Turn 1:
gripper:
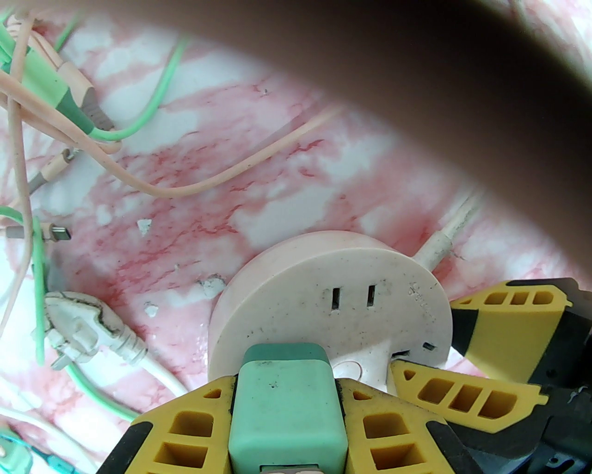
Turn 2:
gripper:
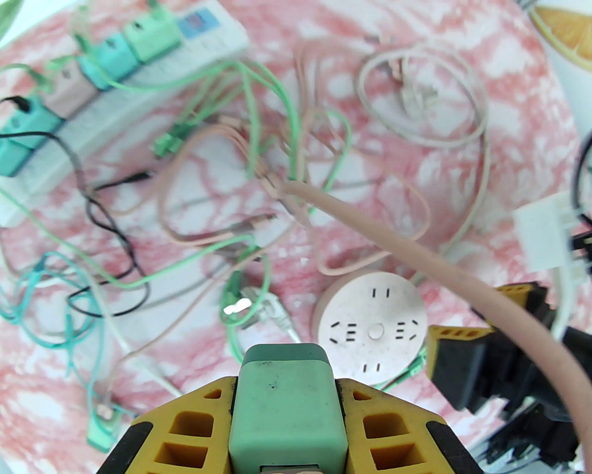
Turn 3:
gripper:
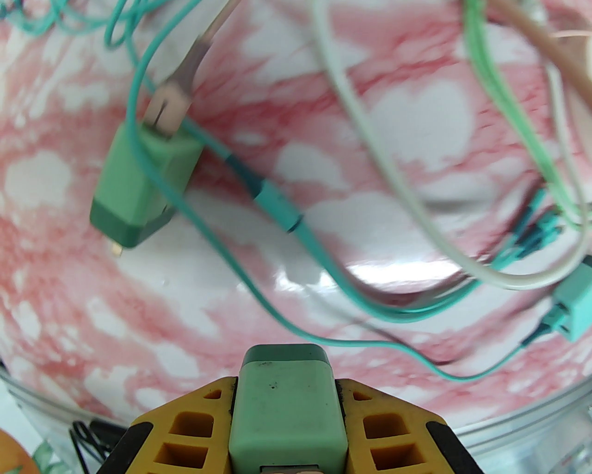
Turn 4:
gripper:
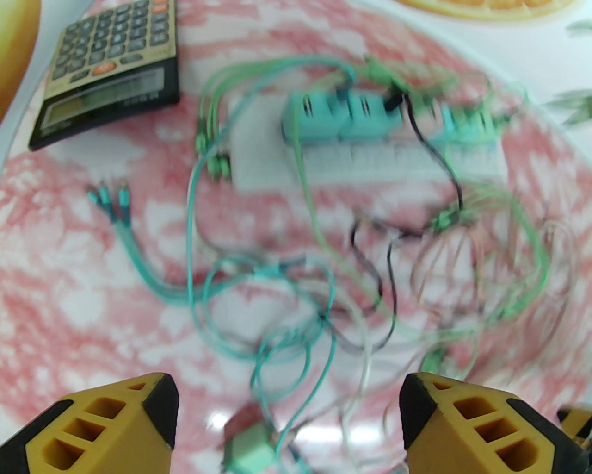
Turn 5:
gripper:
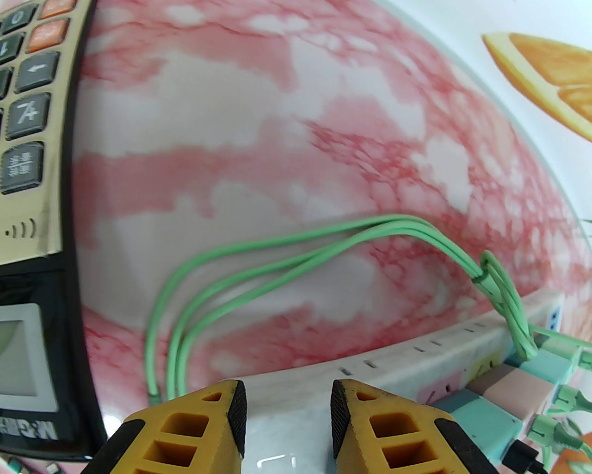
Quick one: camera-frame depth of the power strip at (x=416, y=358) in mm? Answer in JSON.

{"answer_mm": 123}

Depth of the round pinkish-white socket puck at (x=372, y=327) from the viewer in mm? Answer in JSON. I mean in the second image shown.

{"answer_mm": 244}

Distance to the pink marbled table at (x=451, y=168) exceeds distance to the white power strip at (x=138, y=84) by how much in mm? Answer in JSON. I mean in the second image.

{"answer_mm": 68}

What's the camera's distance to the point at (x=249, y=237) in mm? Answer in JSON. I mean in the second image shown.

{"answer_mm": 259}

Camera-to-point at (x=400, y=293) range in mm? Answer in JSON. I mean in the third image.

{"answer_mm": 150}

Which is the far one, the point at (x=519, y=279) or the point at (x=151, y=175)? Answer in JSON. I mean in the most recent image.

{"answer": "point at (x=519, y=279)"}

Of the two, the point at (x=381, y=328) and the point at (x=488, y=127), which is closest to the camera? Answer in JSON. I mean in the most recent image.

{"answer": "point at (x=381, y=328)"}

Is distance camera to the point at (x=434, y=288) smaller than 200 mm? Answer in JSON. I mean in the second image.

{"answer": false}

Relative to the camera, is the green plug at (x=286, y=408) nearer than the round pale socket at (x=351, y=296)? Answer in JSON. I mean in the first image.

{"answer": true}

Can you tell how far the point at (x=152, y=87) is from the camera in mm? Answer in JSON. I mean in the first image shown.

{"answer_mm": 103}

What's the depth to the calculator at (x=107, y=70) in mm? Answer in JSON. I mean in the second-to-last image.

{"answer_mm": 214}

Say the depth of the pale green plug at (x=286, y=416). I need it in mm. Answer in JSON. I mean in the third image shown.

{"answer_mm": 59}

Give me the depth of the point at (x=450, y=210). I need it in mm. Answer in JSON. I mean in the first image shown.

{"answer_mm": 131}

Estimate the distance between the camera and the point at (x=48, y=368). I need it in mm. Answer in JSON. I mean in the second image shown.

{"answer_mm": 231}

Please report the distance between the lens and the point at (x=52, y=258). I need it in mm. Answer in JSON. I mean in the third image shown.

{"answer_mm": 165}

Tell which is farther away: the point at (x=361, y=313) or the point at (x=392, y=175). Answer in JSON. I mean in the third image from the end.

{"answer": "point at (x=361, y=313)"}

